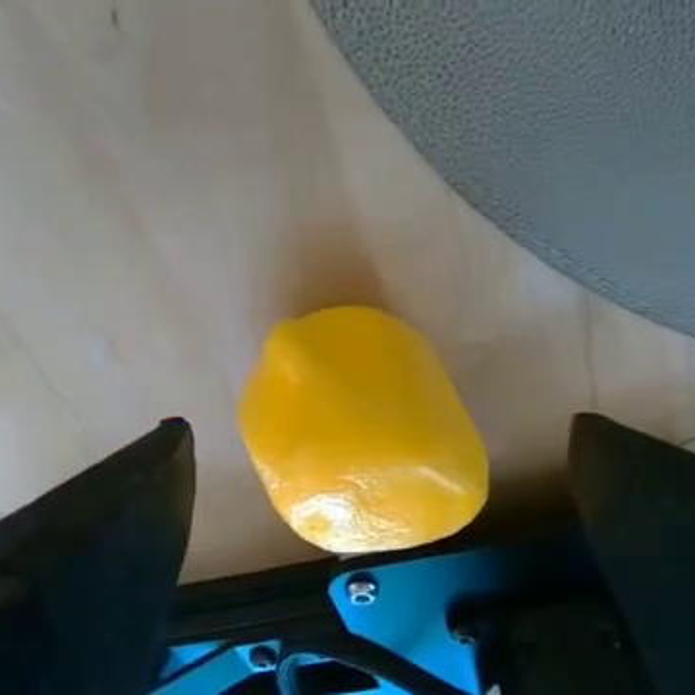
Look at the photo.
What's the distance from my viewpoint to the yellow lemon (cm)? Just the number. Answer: 12.4
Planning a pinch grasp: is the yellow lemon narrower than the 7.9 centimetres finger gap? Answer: yes
